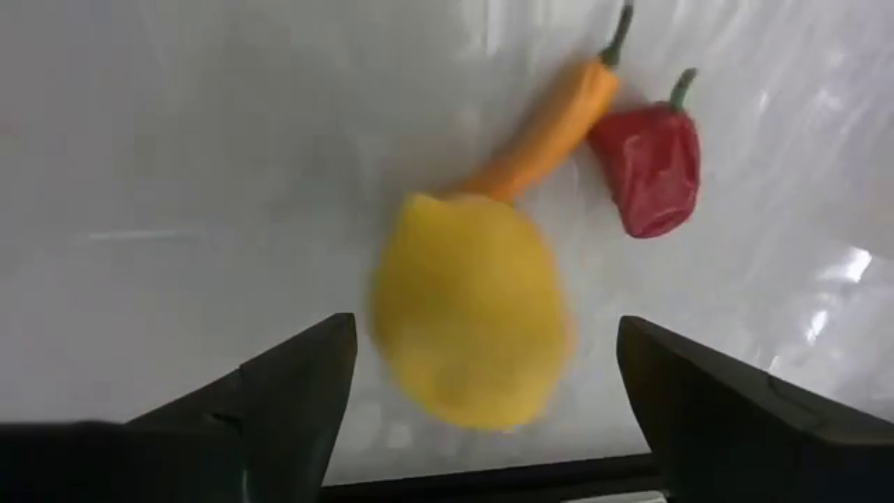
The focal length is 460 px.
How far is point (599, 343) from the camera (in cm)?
17.3
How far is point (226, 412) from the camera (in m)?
0.060
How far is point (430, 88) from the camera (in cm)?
11.6
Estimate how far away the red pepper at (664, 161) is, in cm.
12.0
